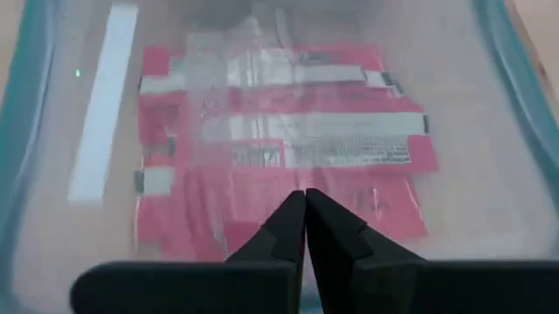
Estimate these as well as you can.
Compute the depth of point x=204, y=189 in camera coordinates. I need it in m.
I'd say 0.161m.
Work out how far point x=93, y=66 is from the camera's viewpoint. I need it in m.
I'd estimate 0.185m.
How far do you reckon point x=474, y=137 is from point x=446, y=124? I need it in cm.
Estimated: 2.3cm.
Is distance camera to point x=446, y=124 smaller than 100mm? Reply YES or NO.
NO.
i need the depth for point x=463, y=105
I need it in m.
Around 0.207m.
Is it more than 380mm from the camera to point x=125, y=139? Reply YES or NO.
NO.
